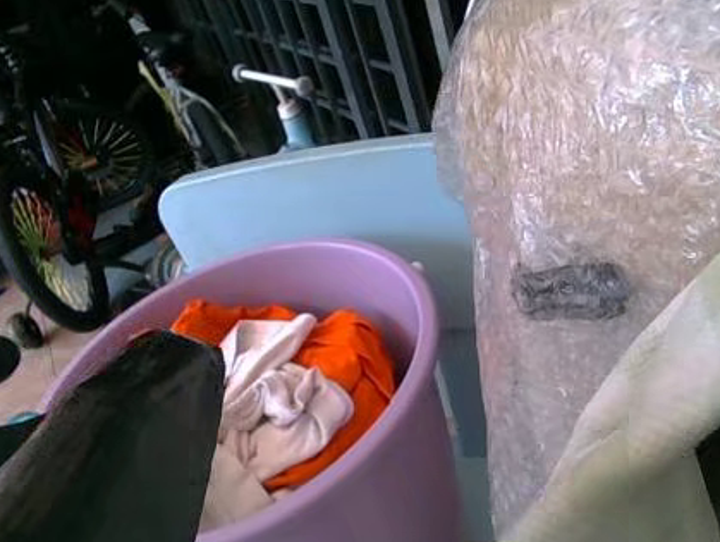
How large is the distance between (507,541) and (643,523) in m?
0.02

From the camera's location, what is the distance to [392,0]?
140.2 centimetres

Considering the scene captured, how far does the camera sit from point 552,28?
0.18 meters

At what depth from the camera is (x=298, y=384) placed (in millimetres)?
525

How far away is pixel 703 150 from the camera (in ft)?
0.47

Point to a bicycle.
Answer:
[67,181]

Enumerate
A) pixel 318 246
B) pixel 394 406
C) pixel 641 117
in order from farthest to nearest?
pixel 318 246 → pixel 394 406 → pixel 641 117

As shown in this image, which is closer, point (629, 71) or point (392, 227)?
point (629, 71)

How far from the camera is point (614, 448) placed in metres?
0.08

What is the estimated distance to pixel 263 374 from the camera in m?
0.53

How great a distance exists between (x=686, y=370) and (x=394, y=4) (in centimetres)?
143.7

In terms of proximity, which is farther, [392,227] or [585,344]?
[392,227]

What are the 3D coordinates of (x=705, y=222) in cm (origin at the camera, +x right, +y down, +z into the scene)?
(7.6, -1.1, 14.8)

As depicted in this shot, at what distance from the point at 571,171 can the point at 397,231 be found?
0.45 meters

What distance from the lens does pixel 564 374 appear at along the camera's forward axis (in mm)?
212

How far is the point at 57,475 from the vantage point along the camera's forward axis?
0.06 meters

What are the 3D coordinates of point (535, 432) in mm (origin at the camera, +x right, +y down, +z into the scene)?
(63, 58, 244)

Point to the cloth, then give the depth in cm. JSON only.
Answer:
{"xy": [633, 510], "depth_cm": 8.1}
